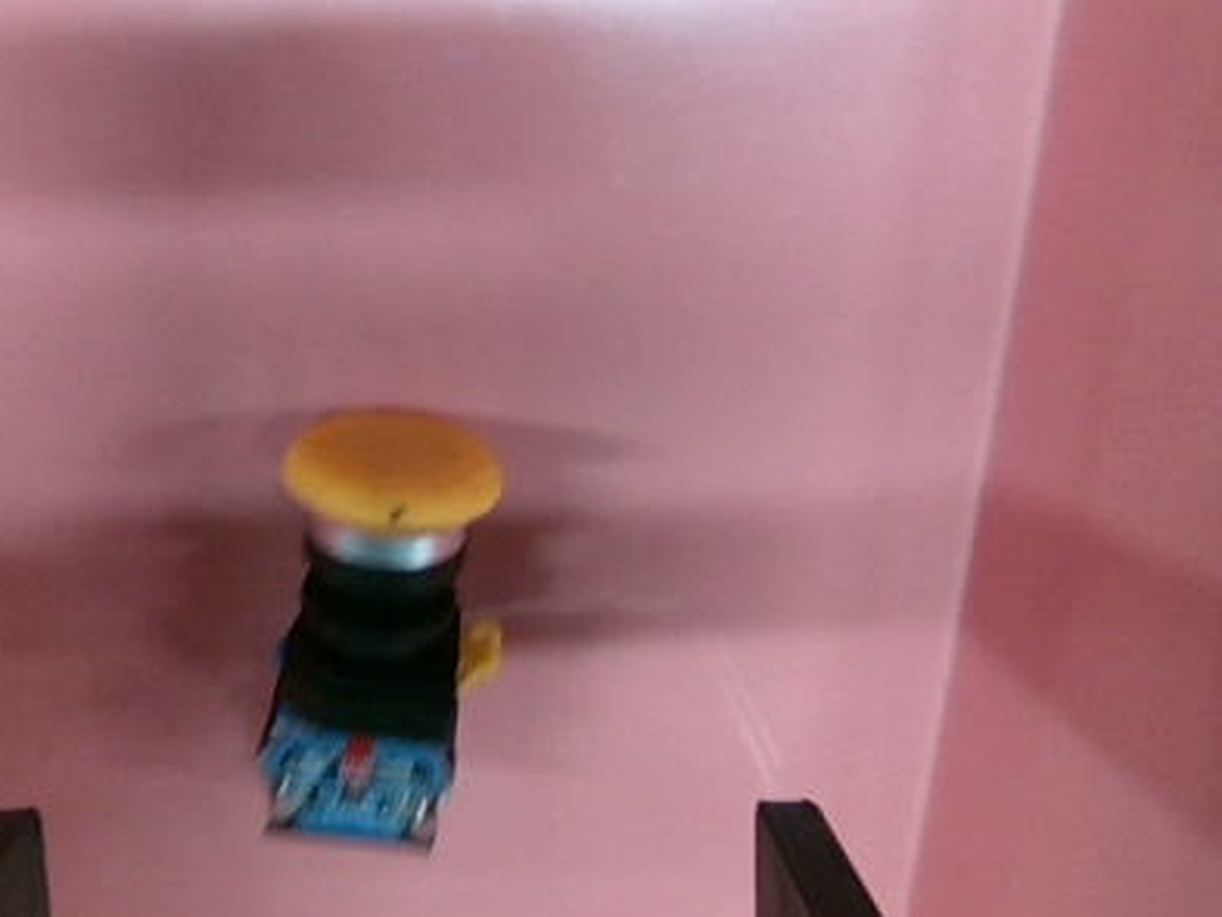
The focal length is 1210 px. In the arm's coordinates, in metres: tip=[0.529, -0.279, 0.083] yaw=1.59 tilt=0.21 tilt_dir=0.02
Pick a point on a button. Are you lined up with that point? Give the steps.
Button: pixel (380, 623)
Where the gripper would land: (419, 640)
Gap right in the image ≈ -0.007 m
Gap up in the image ≈ 0.004 m
Image right, in the arm's axes = (cos(yaw), sin(yaw)) = (cos(1.59), sin(1.59)) = (-0.019, 1.000)
Image up, in the arm's axes = (-sin(yaw), cos(yaw)) = (-1.000, -0.019)
Move = gap right × image right + gap up × image up = -0.007 × (-0.019, 1.000) + 0.004 × (-1.000, -0.019) = (-0.004, -0.007) m
New position = tip + move = (0.529, -0.279) + (-0.004, -0.007) = (0.525, -0.286) m
Length of the move = √((-0.004)² + (-0.007)²) = 0.008 m
Lined up (within 0.02 m)? 0.008 < 0.02, so yes
